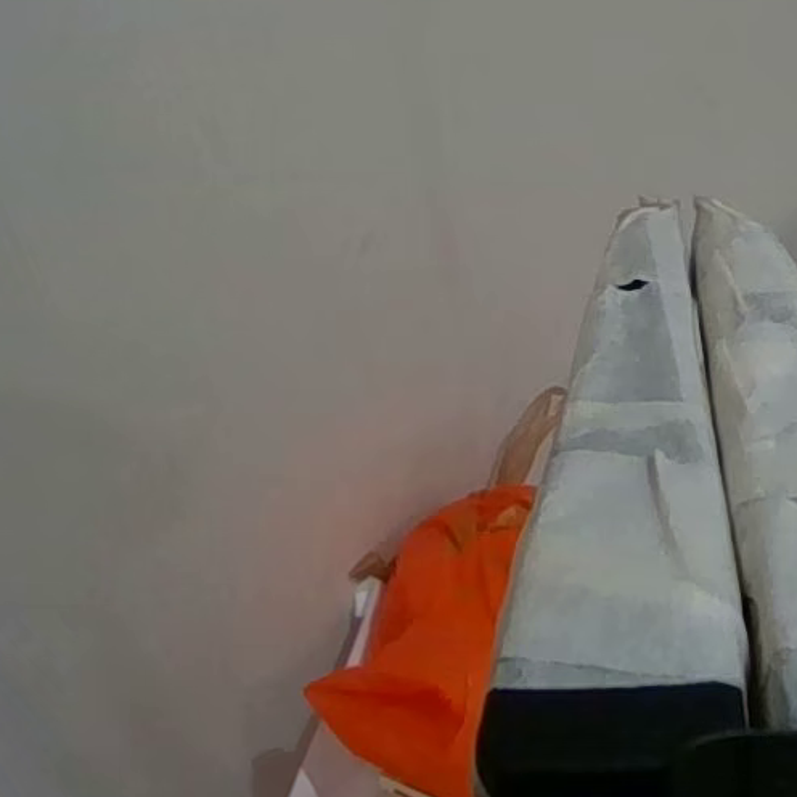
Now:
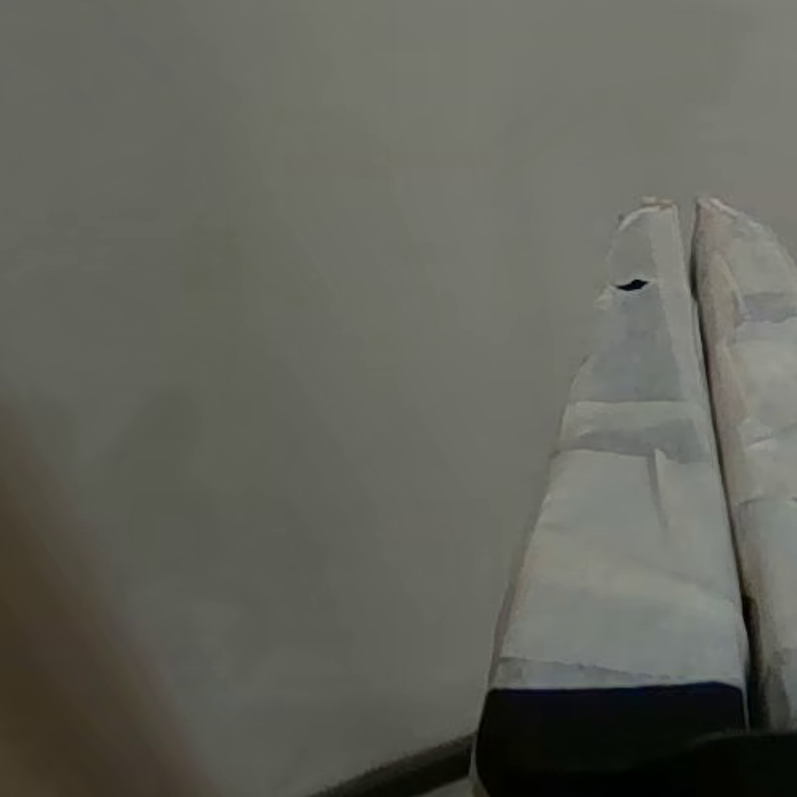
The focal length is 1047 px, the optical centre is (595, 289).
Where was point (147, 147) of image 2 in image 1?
out of view
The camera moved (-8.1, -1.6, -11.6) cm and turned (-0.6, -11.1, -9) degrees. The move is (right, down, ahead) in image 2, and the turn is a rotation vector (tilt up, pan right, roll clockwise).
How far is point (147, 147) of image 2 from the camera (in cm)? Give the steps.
Match in image 1: out of view, so can't triangulate
Estimated depth: about 39.7 cm
